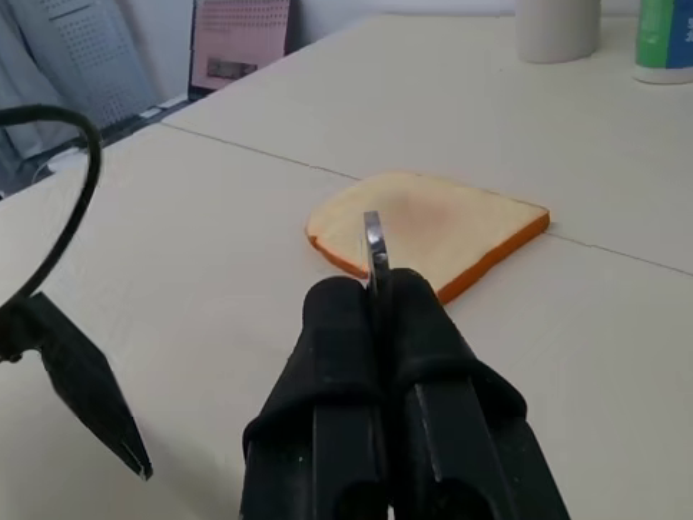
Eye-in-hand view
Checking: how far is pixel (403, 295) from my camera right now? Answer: 85 millimeters.
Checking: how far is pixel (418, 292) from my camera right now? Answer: 85 millimeters.
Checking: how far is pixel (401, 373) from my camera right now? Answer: 69 millimeters.
